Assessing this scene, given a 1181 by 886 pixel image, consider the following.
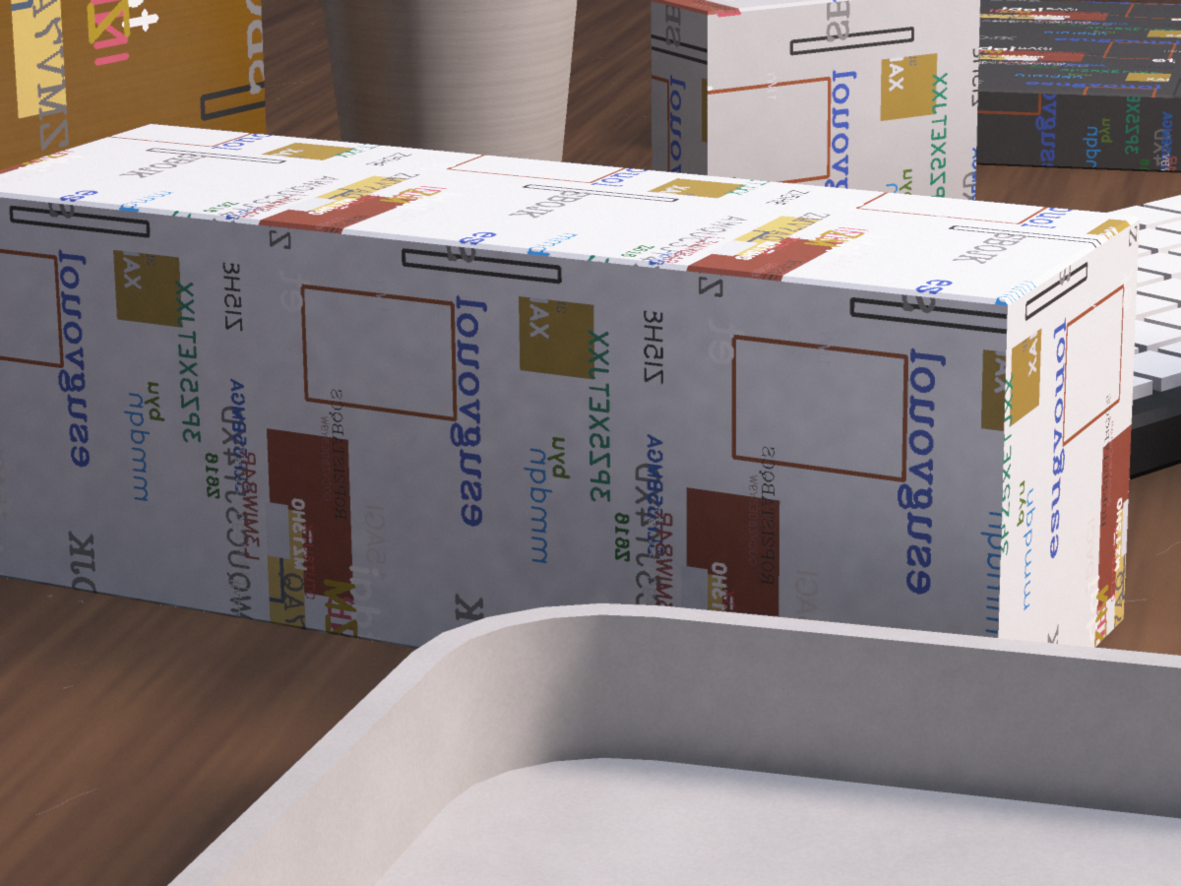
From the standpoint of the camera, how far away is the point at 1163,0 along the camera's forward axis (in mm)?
1282

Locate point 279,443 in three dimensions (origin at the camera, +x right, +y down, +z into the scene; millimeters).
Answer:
(-56, 0, 572)

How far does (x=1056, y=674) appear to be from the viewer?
48.6 cm

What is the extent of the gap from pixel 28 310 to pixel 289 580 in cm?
7.1

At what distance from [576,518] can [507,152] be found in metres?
0.25

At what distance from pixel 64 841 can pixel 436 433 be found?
0.11m

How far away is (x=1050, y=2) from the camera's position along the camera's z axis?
1127mm

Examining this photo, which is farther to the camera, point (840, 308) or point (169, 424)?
point (169, 424)

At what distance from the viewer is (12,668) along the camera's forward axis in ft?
1.85

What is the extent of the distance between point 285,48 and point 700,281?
692 millimetres

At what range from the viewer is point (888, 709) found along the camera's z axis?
497 millimetres

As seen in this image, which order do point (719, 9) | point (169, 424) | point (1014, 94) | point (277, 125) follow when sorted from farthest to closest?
point (277, 125)
point (1014, 94)
point (719, 9)
point (169, 424)

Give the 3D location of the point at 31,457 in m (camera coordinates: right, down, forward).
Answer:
(-0.106, 0.003, 0.599)

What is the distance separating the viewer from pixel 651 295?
1.735 ft

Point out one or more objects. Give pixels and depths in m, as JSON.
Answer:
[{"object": "box", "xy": [819, 93], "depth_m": 0.834}]

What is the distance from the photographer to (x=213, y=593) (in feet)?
1.93

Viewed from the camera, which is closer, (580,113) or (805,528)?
(805,528)

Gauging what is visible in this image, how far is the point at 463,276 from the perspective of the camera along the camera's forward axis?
0.55 m
